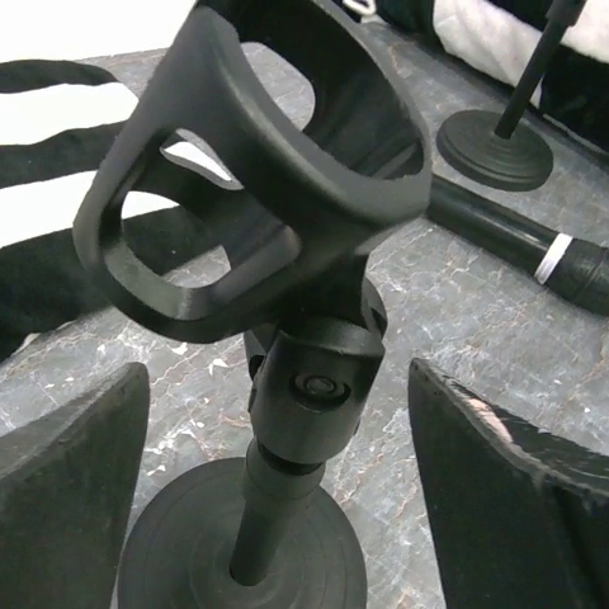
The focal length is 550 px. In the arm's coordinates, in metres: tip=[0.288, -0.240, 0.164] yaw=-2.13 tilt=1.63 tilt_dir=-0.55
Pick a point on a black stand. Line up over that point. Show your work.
Black stand: pixel (495, 151)
Spot straight below the gripper: (240, 544)
Gap right in the image ~ 0.212 m
Gap up in the image ~ 0.352 m
Image right, in the arm's axes = (cos(yaw), sin(yaw)) = (cos(-2.13), sin(-2.13)) = (-0.531, -0.848)
Image up, in the arm's axes = (-sin(yaw), cos(yaw)) = (0.848, -0.531)
Move = gap right * image right + gap up * image up = 0.212 * (-0.531, -0.848) + 0.352 * (0.848, -0.531) = (0.186, -0.367) m
New position = tip + move = (0.288, -0.240) + (0.186, -0.367) = (0.474, -0.607) m
Distance to move = sqrt(0.186**2 + (-0.367)**2) = 0.411 m
Lined up already (within 0.02 m)? 0.411 >= 0.02, so no
